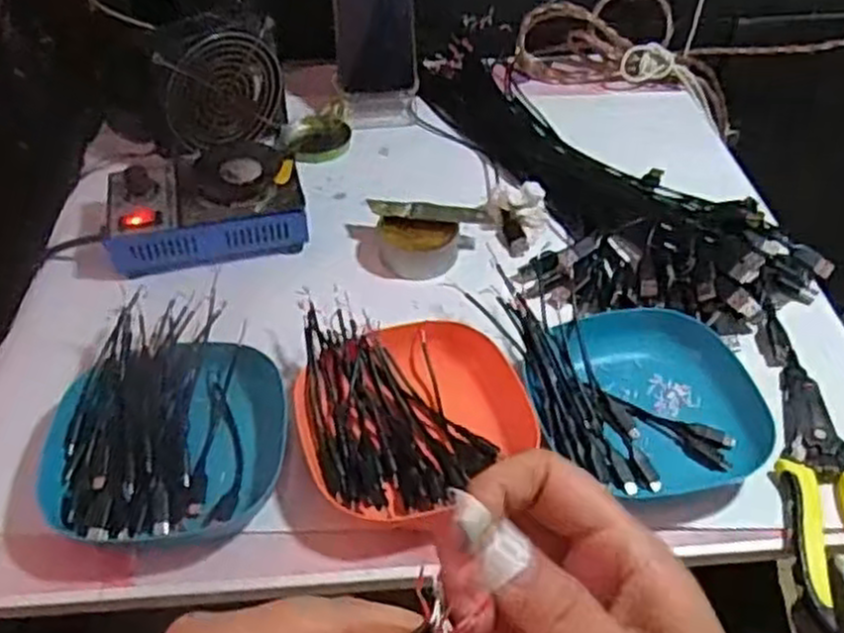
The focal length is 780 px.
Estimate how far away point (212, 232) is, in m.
0.59
